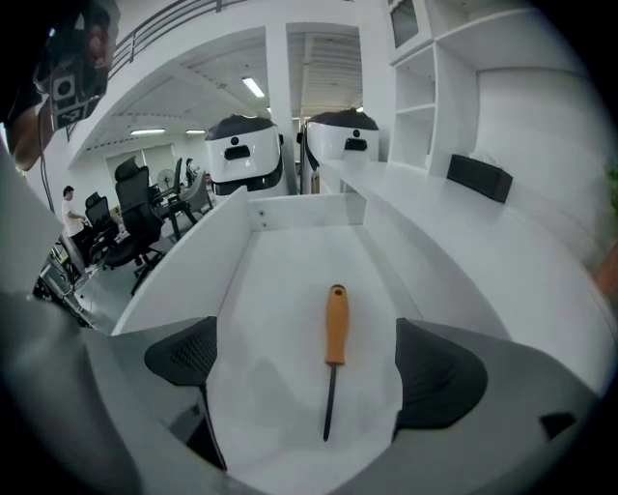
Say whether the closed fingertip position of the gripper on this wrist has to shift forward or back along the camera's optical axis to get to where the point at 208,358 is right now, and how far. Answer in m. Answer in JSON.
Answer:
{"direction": "back", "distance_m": 0.030}

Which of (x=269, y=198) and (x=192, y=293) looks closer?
(x=192, y=293)

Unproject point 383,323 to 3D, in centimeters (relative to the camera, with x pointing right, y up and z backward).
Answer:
(9.6, -9.6, -16.4)

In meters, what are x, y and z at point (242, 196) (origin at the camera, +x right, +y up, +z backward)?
(-0.149, 0.116, -0.305)

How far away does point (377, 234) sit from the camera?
0.959 ft

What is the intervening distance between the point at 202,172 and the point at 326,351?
1380mm

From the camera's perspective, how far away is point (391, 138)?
21.89 inches

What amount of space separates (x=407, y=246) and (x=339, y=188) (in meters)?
0.228

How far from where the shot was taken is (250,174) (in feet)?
2.871

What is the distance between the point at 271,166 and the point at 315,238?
835mm

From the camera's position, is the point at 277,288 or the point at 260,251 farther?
the point at 260,251

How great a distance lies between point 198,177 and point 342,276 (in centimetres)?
134.4

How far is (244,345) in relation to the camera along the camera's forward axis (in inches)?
5.87

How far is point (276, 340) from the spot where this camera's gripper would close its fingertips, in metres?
0.081

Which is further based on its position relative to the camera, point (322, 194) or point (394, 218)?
point (322, 194)

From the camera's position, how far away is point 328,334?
0.491 feet

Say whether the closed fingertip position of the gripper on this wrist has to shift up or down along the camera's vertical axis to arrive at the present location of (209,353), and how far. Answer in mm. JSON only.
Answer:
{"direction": "down", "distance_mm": 22}

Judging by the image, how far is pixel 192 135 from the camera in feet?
11.144

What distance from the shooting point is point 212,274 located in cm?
18.6

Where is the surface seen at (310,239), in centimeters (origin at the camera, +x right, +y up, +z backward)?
(0.3, 2.0, -31.9)

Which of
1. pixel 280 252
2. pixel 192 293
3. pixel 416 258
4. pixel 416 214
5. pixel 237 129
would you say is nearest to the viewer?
pixel 416 214

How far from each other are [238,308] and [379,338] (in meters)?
0.191

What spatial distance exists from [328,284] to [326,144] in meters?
0.963

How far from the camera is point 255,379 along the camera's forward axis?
11.9 cm

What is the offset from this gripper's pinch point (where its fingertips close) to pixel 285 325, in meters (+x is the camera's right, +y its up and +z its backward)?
(-0.023, -0.044, -0.065)

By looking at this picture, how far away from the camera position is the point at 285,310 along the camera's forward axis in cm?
18.8

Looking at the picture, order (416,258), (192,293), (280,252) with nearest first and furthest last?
(192,293)
(416,258)
(280,252)
